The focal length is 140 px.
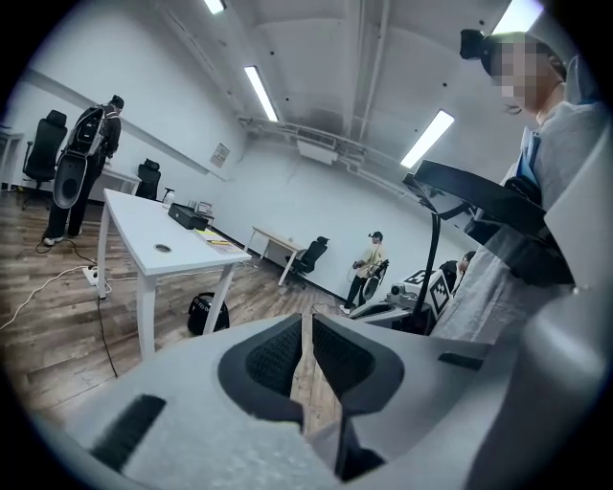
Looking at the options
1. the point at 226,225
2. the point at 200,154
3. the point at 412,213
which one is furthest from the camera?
the point at 226,225

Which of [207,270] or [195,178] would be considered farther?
[195,178]

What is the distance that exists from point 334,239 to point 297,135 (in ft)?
8.160

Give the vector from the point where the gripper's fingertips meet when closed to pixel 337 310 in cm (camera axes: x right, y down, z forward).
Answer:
(59.7, 125.1, 251.1)

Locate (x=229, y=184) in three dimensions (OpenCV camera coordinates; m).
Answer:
(-2.231, -1.721, 3.753)

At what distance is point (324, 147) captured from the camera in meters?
2.763

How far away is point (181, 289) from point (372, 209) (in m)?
3.767

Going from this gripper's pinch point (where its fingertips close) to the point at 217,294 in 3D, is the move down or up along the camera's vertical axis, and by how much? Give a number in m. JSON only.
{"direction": "down", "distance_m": 0.263}

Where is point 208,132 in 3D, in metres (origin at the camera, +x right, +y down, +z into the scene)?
(-2.243, -2.546, 2.453)

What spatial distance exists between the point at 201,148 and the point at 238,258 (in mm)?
3562

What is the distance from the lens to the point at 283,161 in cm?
359.5

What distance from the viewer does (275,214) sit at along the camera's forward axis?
11.704 ft

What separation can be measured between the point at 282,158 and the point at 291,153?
0.293m

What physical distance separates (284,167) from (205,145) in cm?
205.5

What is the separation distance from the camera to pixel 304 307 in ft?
7.058

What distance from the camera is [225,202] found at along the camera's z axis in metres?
3.751

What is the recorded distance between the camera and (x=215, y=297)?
2.605 feet

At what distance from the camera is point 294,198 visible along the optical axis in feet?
11.542

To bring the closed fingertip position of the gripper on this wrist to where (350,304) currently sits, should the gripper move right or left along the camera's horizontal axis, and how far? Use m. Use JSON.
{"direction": "right", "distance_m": 0.879}

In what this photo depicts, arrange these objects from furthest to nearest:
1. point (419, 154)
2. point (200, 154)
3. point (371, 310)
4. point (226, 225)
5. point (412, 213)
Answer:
point (226, 225) > point (412, 213) > point (200, 154) > point (419, 154) > point (371, 310)

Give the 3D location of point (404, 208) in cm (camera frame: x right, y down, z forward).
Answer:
(244.6, -87.8, 315.4)

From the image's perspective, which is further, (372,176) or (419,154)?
(372,176)

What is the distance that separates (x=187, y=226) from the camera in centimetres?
66.9

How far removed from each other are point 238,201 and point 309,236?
87.60 inches

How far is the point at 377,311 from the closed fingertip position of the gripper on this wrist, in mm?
192

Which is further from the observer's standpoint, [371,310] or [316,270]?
[316,270]

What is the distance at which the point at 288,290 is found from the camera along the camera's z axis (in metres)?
2.514
